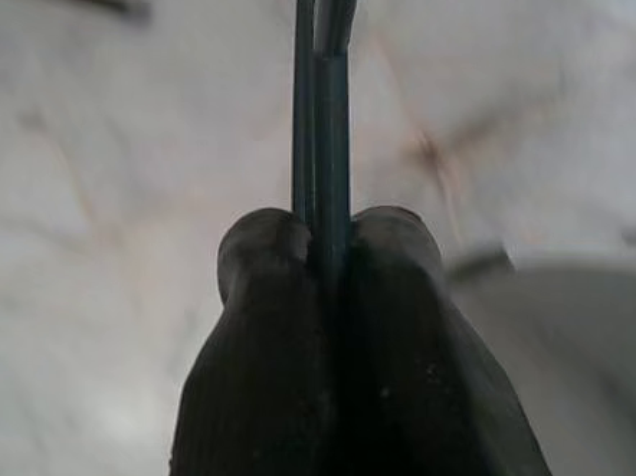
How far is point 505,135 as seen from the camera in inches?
23.69

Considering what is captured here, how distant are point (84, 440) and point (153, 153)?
1.130 feet

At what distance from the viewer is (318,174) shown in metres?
0.089

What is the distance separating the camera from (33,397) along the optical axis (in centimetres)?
66.2

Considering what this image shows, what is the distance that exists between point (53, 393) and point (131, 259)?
18.8cm

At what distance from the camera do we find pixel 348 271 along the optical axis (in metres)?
0.082

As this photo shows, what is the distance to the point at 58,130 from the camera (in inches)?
25.43

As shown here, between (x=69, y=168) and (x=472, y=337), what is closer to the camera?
(x=472, y=337)

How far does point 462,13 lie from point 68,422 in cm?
63.4

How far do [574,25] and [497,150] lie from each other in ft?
0.489

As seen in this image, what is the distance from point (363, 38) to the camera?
603 mm

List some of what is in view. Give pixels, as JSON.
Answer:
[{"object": "thin dark wire hanger", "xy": [324, 38]}]

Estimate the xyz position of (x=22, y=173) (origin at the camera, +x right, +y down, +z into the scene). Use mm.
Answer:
(-353, -77, 658)

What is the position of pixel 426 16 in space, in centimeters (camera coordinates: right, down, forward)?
(11.4, -23.2, 59.9)

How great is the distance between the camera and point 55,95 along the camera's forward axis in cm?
64.9

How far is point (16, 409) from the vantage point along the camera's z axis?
26.21 inches

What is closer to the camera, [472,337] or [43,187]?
[472,337]
